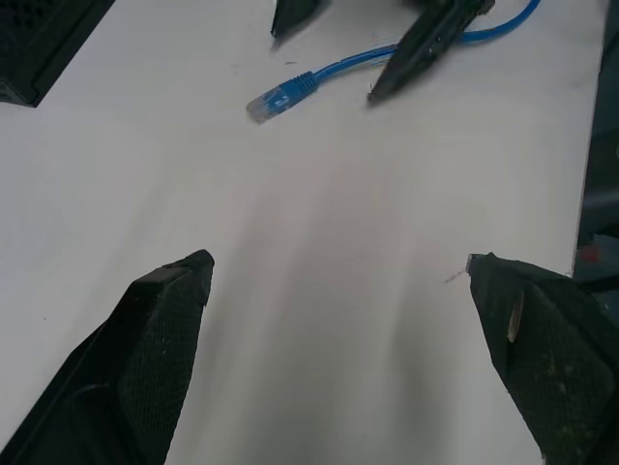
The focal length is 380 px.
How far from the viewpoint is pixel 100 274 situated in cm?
17.0

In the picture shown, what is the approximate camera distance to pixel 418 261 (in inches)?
6.57

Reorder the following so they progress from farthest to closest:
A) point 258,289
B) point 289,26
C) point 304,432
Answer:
point 289,26 > point 258,289 > point 304,432

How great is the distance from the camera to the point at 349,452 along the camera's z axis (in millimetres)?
137

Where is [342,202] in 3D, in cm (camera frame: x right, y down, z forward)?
(1.6, -1.5, 18.1)

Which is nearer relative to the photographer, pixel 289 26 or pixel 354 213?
pixel 354 213

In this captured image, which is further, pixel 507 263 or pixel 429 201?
pixel 429 201

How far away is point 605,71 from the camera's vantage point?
207 millimetres

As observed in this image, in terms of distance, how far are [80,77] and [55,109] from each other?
26mm

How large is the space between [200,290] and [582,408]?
0.263ft

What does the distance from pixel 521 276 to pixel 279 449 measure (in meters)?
0.107

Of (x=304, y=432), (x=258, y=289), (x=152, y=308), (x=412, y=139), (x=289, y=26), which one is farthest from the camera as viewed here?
(x=289, y=26)

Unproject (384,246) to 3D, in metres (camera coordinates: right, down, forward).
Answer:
(0.033, 0.005, 0.171)

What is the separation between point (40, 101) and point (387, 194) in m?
0.207

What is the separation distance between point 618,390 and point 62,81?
28.3cm

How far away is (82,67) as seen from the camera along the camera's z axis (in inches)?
9.08

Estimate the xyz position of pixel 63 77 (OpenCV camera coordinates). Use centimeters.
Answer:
(-14.9, -9.5, 22.8)

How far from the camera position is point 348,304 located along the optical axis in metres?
0.160

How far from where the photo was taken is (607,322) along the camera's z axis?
2.51 inches

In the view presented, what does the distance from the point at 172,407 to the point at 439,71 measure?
209 mm

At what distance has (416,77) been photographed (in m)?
0.208

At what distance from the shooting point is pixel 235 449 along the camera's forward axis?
0.137m
